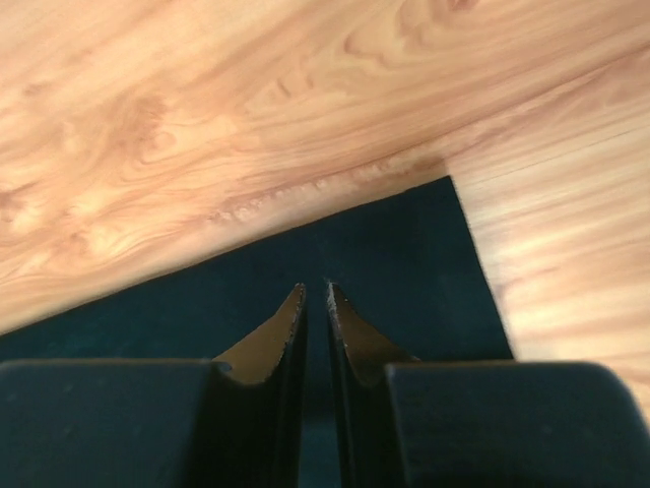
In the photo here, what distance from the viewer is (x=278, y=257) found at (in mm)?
195

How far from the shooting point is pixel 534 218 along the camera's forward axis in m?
0.165

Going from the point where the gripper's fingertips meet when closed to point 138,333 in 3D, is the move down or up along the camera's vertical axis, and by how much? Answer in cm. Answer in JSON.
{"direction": "down", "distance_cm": 3.3}

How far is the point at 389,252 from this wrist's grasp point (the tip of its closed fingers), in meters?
0.049

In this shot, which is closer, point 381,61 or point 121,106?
point 381,61

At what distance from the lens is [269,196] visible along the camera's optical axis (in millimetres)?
191

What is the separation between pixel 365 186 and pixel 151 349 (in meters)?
0.154

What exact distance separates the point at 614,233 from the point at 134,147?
0.225 meters

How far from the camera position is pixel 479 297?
17.6 cm

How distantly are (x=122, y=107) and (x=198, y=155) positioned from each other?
47 millimetres

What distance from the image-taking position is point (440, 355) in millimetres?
188

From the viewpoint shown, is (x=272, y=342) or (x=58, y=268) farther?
(x=58, y=268)

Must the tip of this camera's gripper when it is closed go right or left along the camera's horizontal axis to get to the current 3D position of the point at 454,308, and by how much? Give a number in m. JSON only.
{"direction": "right", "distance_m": 0.063}

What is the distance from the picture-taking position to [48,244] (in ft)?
0.760

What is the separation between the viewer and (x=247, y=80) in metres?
0.179

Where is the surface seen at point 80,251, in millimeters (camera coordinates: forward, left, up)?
(227, 140, -5)

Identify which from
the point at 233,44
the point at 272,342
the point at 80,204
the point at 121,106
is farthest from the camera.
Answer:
the point at 80,204

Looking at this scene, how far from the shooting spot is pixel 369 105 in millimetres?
170

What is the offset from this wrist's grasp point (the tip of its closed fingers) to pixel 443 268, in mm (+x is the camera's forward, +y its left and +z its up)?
(28, -56, 8)

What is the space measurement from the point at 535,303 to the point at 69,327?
260mm

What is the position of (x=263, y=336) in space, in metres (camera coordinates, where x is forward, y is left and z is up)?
(0.095, 0.014, -0.023)

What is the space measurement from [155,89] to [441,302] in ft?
0.560

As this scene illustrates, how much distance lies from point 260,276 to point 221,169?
56 mm

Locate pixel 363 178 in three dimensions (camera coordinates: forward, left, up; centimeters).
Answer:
(17.8, -1.9, 2.9)

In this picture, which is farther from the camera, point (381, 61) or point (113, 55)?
point (113, 55)

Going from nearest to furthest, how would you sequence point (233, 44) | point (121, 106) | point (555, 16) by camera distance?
point (555, 16) < point (233, 44) < point (121, 106)

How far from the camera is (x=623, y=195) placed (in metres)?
0.155
